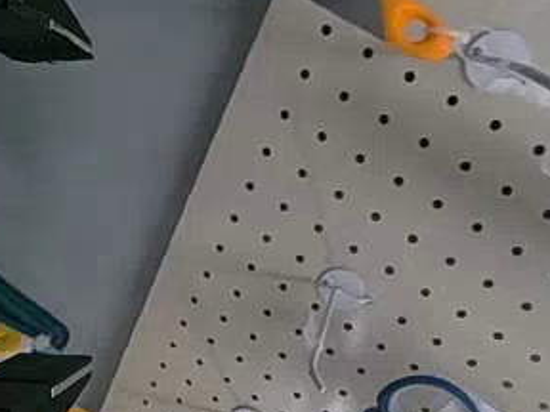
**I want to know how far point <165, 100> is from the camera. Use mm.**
Approximately 334 millimetres.

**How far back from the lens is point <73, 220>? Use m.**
Approximately 0.404 metres.

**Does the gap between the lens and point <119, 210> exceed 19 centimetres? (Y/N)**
Y.

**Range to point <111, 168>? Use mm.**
Approximately 372 millimetres.

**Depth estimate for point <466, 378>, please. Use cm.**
Approximately 29.4 centimetres.

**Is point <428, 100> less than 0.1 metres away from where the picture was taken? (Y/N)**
N.

